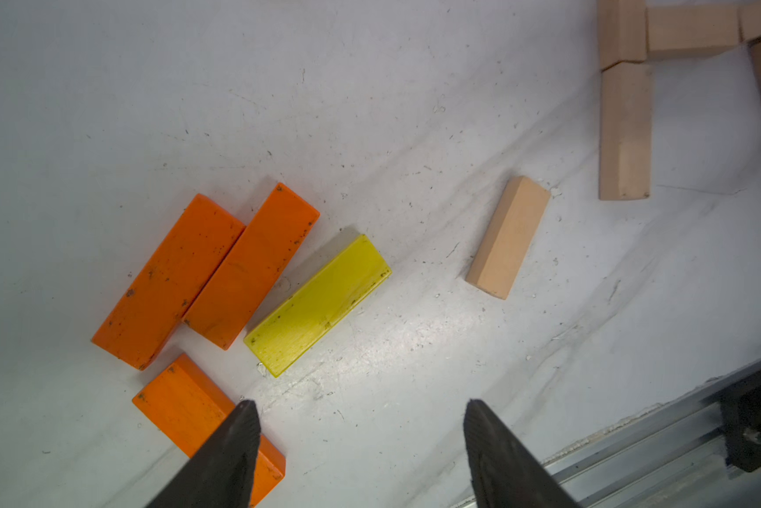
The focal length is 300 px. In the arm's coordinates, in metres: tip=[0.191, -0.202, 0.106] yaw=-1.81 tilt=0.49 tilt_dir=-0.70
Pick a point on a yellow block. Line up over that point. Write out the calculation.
Yellow block: at (344, 282)
Where the gripper would land: (323, 333)
Offset right in the image: about 0.013 m
Offset up in the image: about 0.028 m
Image right, in the arm's axes = (cos(yaw), sin(yaw)) = (cos(-1.81), sin(-1.81)) = (-0.237, -0.972)
Image up, in the arm's axes = (-sin(yaw), cos(yaw)) = (0.972, -0.237)
Move = offset right * image right + offset up * image up = 0.013 * (-0.237, -0.972) + 0.028 * (0.972, -0.237) = (0.024, -0.019) m
New position = tip + move = (0.191, -0.202) + (0.024, -0.019) = (0.215, -0.221) m
Distance to move = sqrt(0.024^2 + (-0.019)^2) = 0.031 m
Lined up before the move (within 0.02 m)? 0.031 >= 0.02, so no
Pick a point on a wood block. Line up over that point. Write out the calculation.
Wood block: at (514, 223)
Where the gripper would land: (323, 333)
Offset right in the image: about 0.125 m
Offset up in the image: about 0.060 m
Image right, in the arm's axes = (cos(yaw), sin(yaw)) = (cos(-1.81), sin(-1.81)) = (-0.237, -0.972)
Image up, in the arm's axes = (-sin(yaw), cos(yaw)) = (0.972, -0.237)
Move = offset right * image right + offset up * image up = 0.125 * (-0.237, -0.972) + 0.060 * (0.972, -0.237) = (0.029, -0.136) m
New position = tip + move = (0.191, -0.202) + (0.029, -0.136) = (0.220, -0.338) m
Distance to move = sqrt(0.029^2 + (-0.136)^2) = 0.139 m
Lined up before the move (within 0.02 m)? 0.139 >= 0.02, so no
